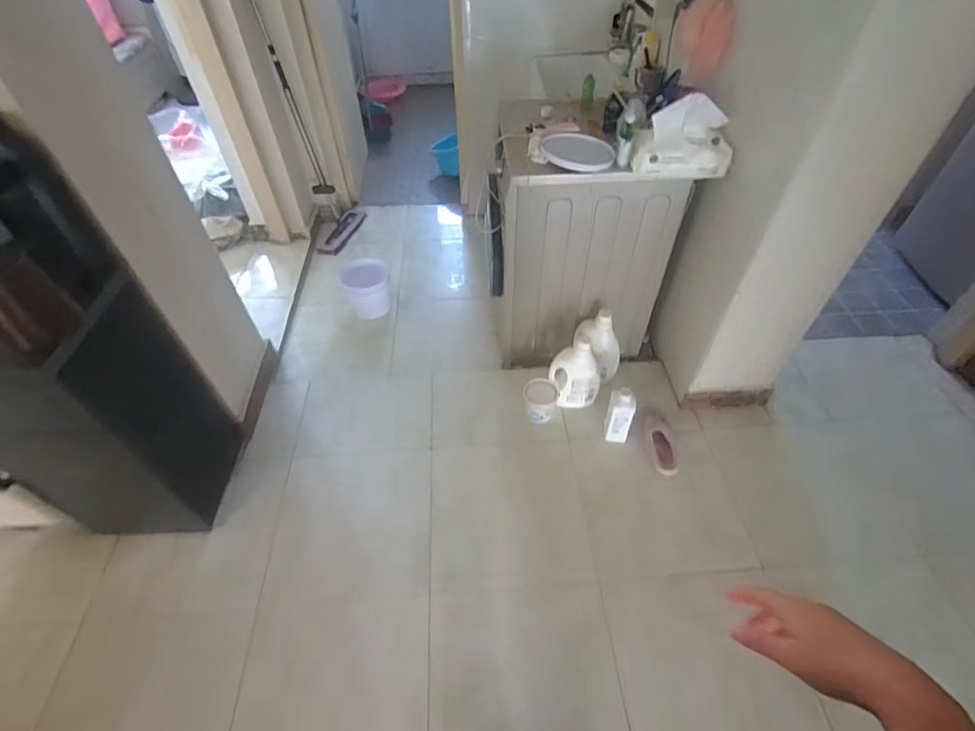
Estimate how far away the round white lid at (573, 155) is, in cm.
146.5
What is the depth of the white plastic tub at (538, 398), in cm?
174.5
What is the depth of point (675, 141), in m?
1.267
